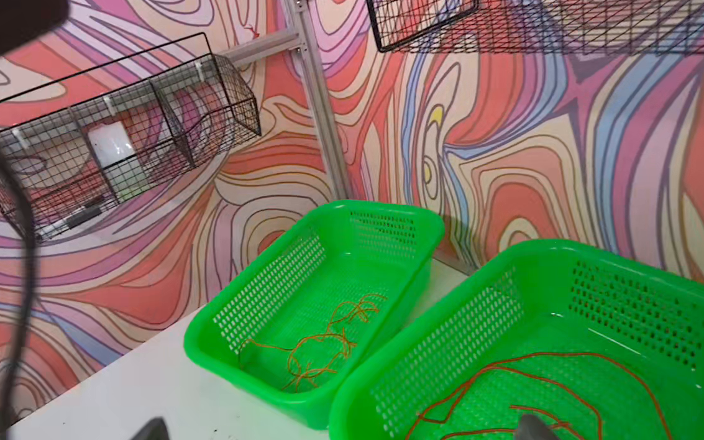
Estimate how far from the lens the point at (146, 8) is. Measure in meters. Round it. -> 0.66 meters.
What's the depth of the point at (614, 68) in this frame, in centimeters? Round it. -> 43 centimeters.
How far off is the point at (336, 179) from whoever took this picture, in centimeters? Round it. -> 96 centimeters.
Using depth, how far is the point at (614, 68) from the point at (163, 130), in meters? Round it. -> 0.67 meters.
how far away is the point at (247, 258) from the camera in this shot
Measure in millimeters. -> 895 millimeters.
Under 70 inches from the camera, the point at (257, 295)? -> Yes.
